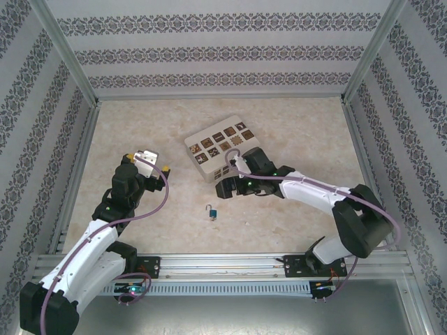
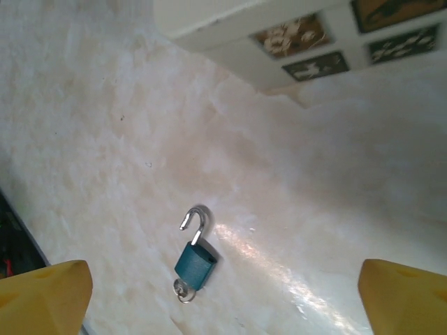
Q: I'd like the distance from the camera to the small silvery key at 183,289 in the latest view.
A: ~198 millimeters
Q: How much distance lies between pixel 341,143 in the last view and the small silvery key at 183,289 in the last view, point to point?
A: ~146 millimeters
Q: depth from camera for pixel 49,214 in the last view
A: ~319 millimeters
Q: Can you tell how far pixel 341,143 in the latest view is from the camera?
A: ~148 millimeters
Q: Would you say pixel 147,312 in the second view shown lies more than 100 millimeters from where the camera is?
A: Yes
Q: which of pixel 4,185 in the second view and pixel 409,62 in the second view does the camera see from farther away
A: Pixel 4,185 in the second view
